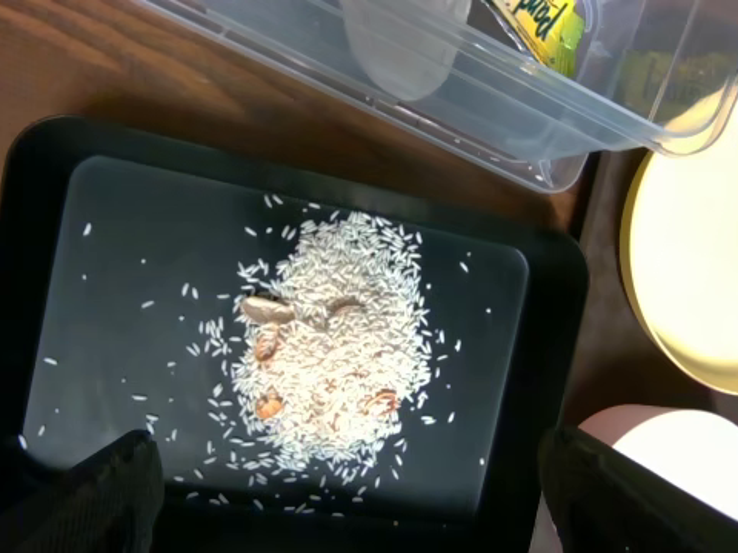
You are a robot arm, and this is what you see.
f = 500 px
the surface at (715, 303) vs the surface at (389, 286) farther: The surface at (715, 303).
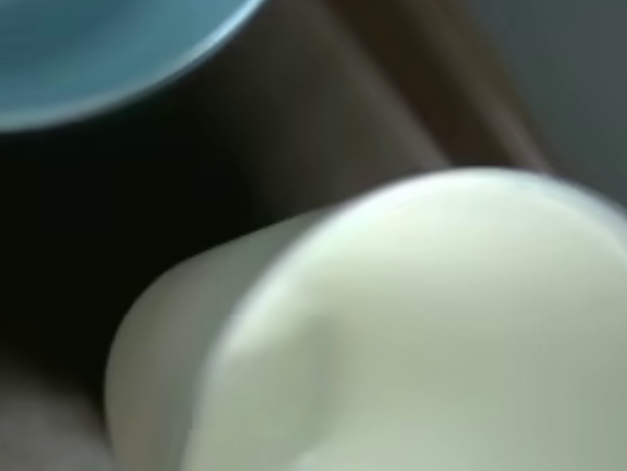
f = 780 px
the surface at (371, 378) vs the surface at (558, 243) farther: The surface at (371, 378).
